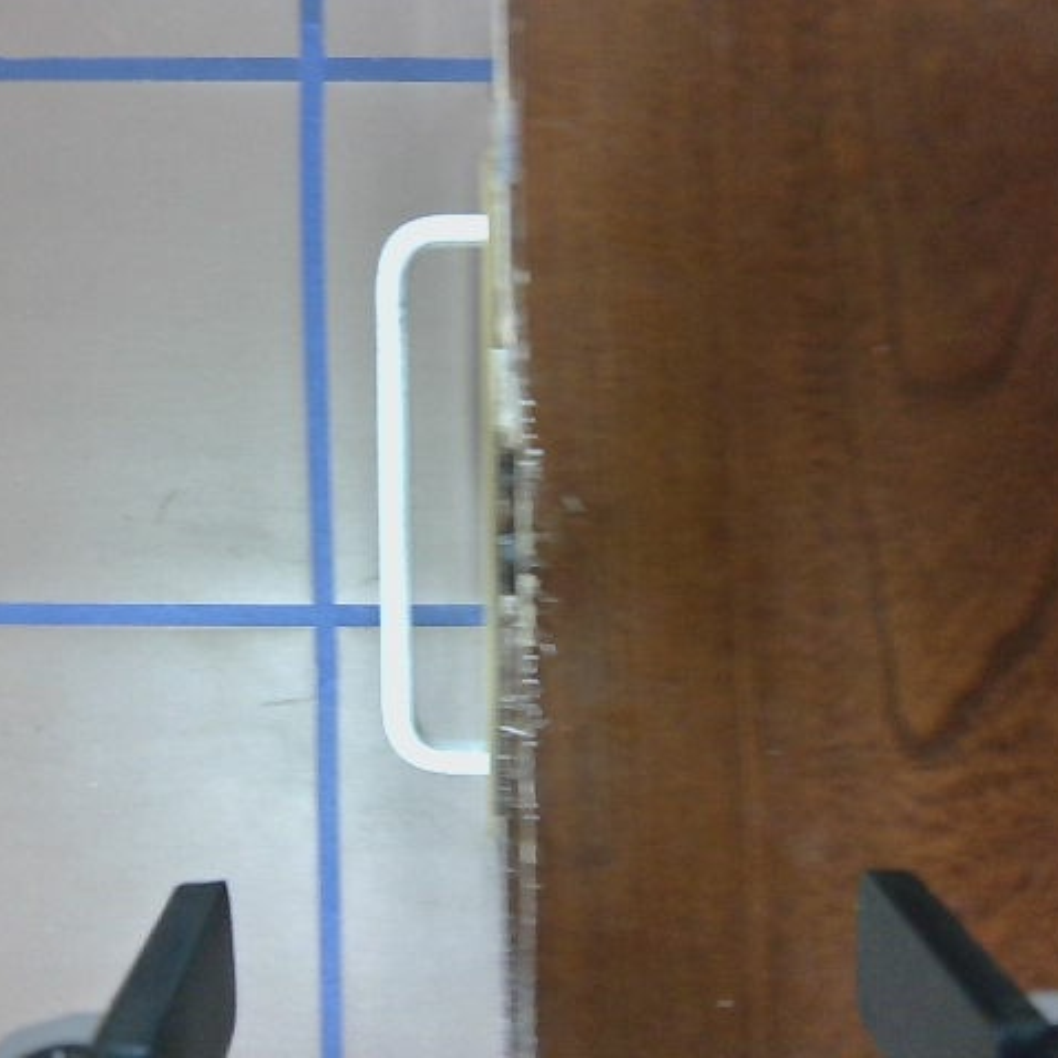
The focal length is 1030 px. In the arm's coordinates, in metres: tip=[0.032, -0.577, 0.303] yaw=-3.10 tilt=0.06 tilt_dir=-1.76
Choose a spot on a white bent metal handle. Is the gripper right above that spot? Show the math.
White bent metal handle: at (448, 229)
Spot straight below the gripper: (505, 736)
Offset right in the picture ≈ -0.011 m
Offset up in the picture ≈ 0.137 m
Picture right, in the arm's axes = (cos(yaw), sin(yaw)) = (cos(-3.10), sin(-3.10)) = (-0.999, -0.042)
Picture up, in the arm's axes = (-sin(yaw), cos(yaw)) = (0.042, -0.999)
Move = offset right × picture right + offset up × picture up = -0.011 × (-0.999, -0.042) + 0.137 × (0.042, -0.999) = (0.017, -0.136) m
Target = tip + move = (0.032, -0.577) + (0.017, -0.136) = (0.049, -0.713) m
Distance to move = √(0.017² + (-0.136)²) = 0.137 m
Lined up (within 0.02 m)? 0.137 ≥ 0.02, so no
